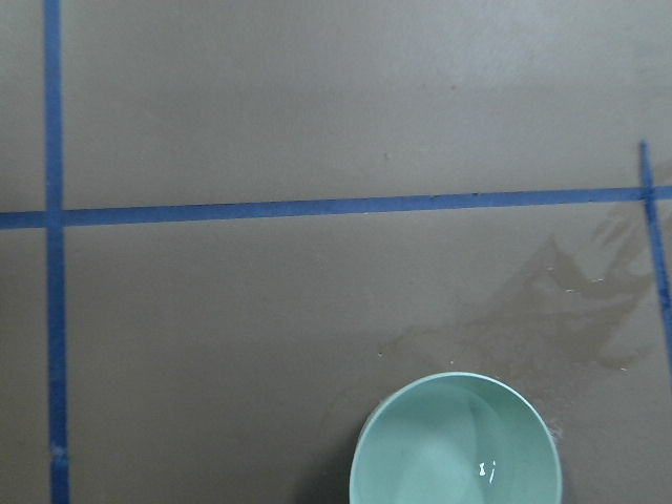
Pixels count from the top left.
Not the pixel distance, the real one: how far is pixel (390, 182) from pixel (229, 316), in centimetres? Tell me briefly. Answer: Somewhere around 13.5cm.
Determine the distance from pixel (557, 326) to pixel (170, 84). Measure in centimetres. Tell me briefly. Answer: Close to 29.8cm.
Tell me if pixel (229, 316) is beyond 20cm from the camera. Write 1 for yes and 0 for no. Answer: 1
